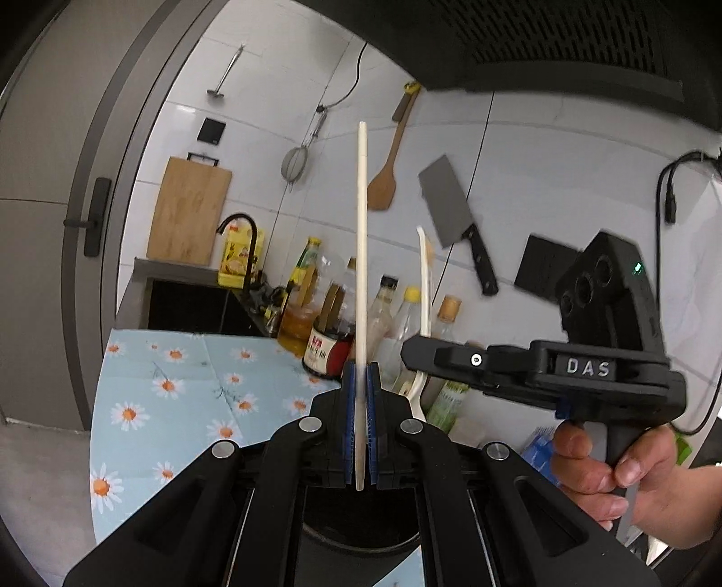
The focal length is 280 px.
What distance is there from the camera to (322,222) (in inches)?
31.72

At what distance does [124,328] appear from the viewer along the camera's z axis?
1.439 ft

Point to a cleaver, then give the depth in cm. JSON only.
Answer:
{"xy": [455, 216], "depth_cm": 47.0}

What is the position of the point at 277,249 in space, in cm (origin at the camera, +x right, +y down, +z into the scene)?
(-32.2, -19.9, 101.5)

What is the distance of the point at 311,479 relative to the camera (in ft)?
0.215

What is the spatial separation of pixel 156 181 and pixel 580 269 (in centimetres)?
111.1

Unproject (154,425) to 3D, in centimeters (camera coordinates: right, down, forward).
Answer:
(-28.2, 16.7, 27.2)

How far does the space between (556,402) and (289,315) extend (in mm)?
594

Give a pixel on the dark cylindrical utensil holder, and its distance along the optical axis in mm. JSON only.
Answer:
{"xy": [361, 538], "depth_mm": 230}

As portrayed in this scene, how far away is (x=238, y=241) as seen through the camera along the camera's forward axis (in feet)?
3.095

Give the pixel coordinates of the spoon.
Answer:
(423, 288)

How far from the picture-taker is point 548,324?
35.0cm

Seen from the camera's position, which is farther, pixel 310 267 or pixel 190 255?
pixel 190 255

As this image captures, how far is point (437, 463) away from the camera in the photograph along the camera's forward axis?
2.45 inches

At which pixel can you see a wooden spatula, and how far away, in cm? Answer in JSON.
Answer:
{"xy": [386, 180], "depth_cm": 61.1}

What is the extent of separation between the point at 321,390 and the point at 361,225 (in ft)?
1.514

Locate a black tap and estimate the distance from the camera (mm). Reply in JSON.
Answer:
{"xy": [252, 245], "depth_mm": 892}

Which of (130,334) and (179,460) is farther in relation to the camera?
(130,334)

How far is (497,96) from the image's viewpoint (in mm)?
409

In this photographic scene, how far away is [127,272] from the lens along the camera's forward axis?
0.750 m

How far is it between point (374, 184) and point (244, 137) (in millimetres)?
613

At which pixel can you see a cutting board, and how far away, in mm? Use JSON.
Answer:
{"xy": [187, 213], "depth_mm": 816}

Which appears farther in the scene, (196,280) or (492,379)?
(196,280)
